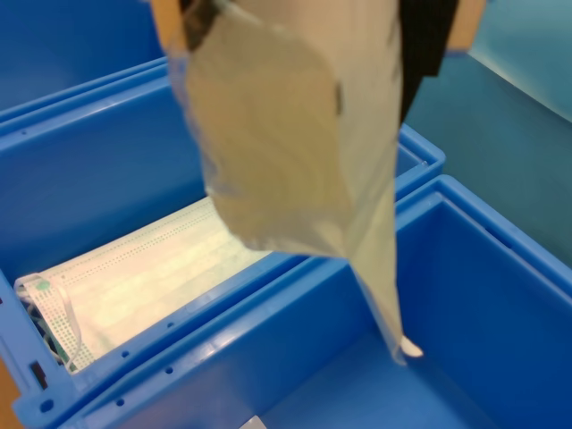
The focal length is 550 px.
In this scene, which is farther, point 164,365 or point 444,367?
point 444,367

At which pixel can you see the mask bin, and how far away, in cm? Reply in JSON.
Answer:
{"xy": [107, 179], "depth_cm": 34.8}

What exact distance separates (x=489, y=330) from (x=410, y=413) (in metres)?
0.075

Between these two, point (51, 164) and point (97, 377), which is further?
point (51, 164)

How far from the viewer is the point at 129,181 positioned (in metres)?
0.362

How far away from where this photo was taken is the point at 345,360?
0.352 meters

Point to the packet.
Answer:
[295,143]

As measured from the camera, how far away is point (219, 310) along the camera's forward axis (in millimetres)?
230

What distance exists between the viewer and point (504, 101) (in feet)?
1.410

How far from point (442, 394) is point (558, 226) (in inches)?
7.09

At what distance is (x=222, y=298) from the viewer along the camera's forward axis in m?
0.230

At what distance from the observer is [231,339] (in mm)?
222

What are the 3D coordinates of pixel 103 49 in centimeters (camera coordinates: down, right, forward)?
(-13.1, -14.8, 44.6)

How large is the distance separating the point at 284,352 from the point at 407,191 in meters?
0.102

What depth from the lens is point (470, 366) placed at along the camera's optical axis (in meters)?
0.324

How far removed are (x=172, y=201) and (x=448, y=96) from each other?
24.6cm

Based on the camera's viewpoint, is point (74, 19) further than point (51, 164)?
Yes

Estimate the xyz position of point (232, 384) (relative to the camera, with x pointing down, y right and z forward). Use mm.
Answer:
(79, -26, 256)

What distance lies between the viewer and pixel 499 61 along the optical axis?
16.56 inches
